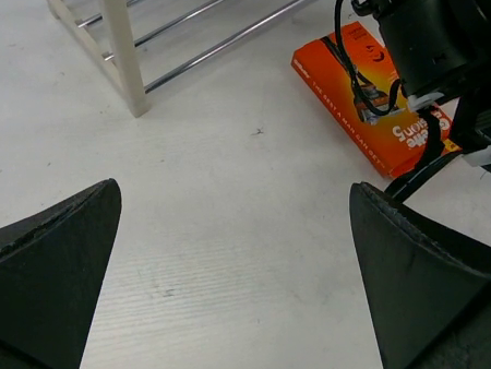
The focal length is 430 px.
With 6 inches more along my pointing direction, would I still be short of the white shelf leg seen at (123,40)?
Yes.
With 17 inches more along my pointing direction, would I still be short of the orange pack seen at (392,140)?
No.
Looking at the gripper, is the orange pack seen at (392,140) off to its left or its right?
Right.
Work out how far left or right the white shelf leg seen at (123,40) is from the claw. Measure in inches.
Left by 4.0 inches.
